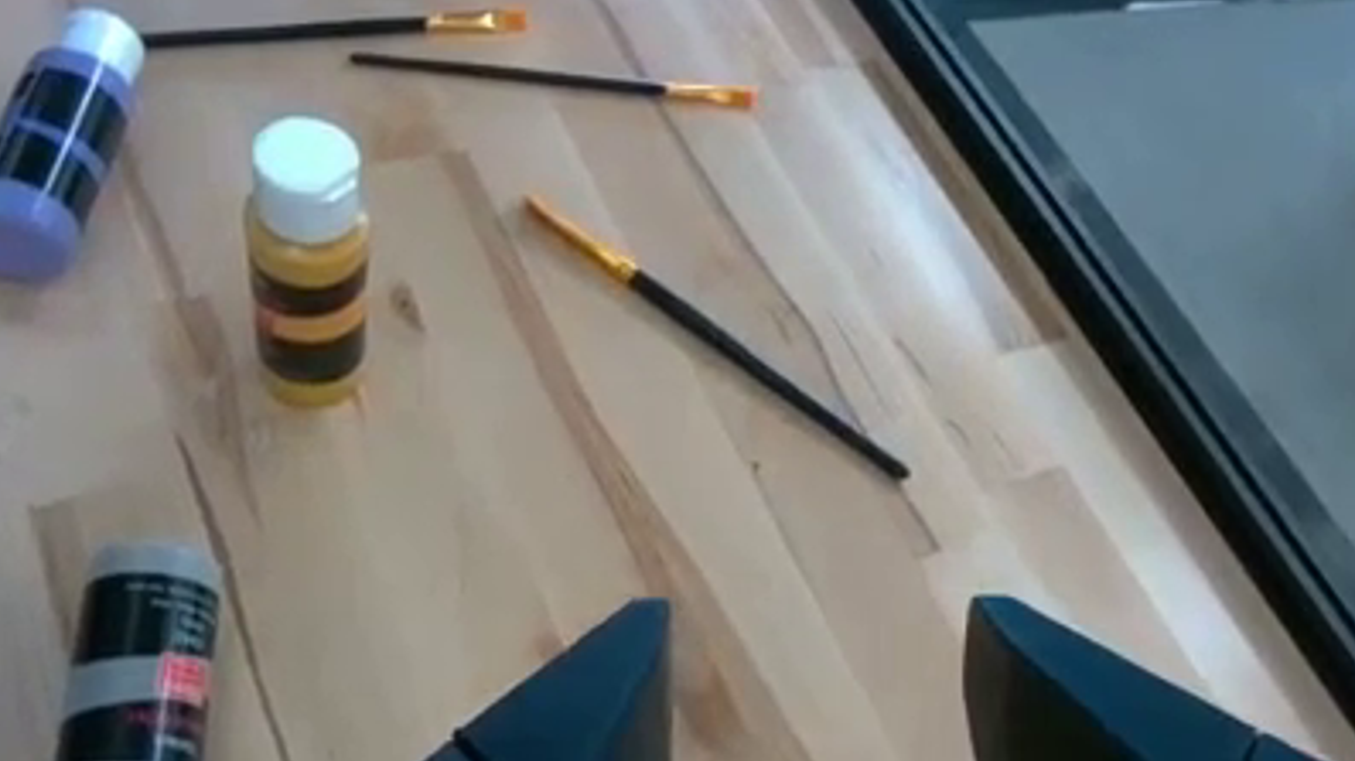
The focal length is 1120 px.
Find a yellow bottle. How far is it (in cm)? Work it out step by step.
Position in the image: (308, 233)
Edges: (250, 261), (366, 261)
Span in pixels = 366 - 250 = 116 px
Physical span ≈ 3.1 cm
Depth = focal length * physical span / span in pixels = 1120 * 3.1 / 116 = 29.9 cm
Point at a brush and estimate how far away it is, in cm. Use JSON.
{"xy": [687, 93], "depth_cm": 49.0}
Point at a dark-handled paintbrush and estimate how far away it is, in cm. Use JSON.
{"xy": [670, 305], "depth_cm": 42.5}
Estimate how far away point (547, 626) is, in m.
0.351
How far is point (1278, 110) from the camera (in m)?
2.236
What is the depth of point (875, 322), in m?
0.458
